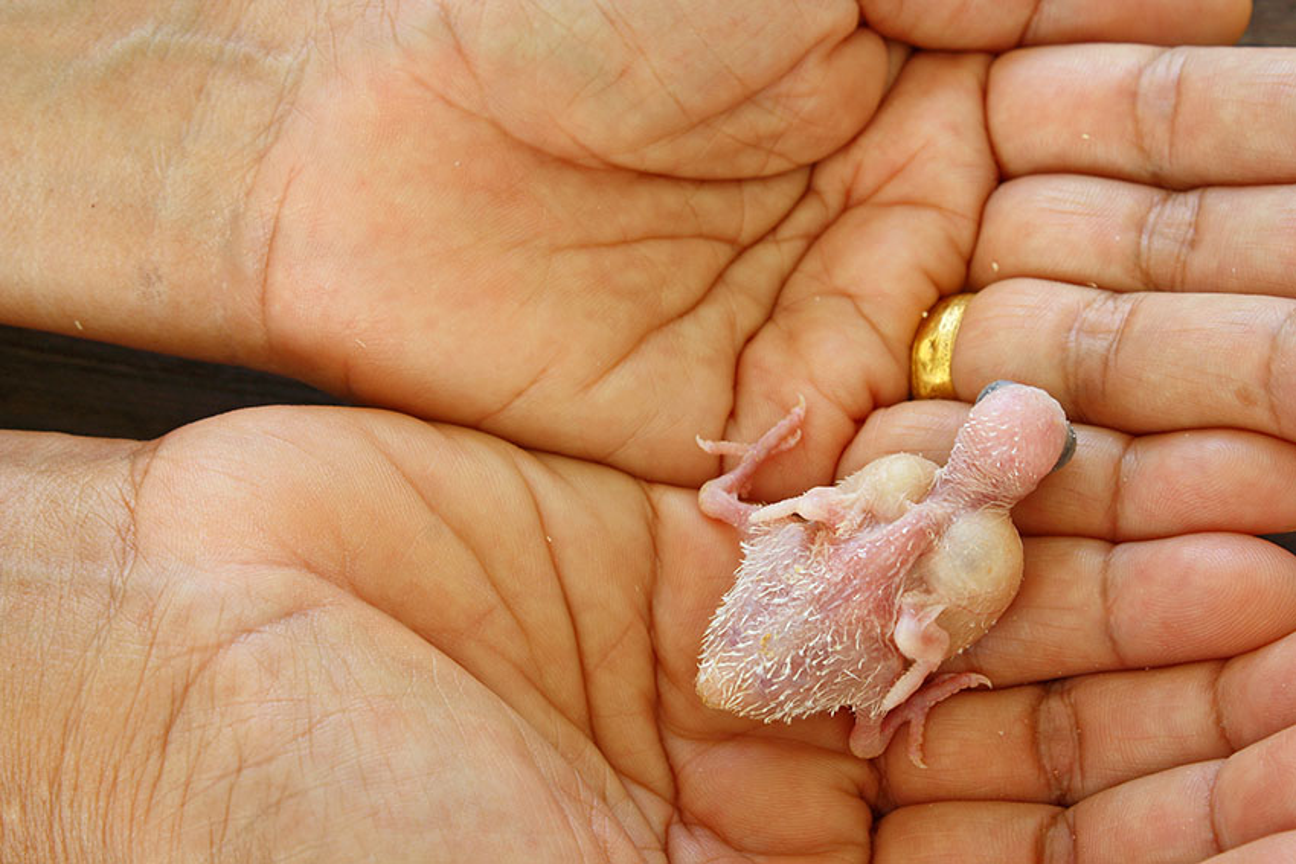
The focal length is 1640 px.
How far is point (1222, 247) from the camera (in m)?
0.262
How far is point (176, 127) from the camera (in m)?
0.257
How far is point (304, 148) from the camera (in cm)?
25.4
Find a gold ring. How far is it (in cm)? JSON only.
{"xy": [936, 349], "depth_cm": 27.9}
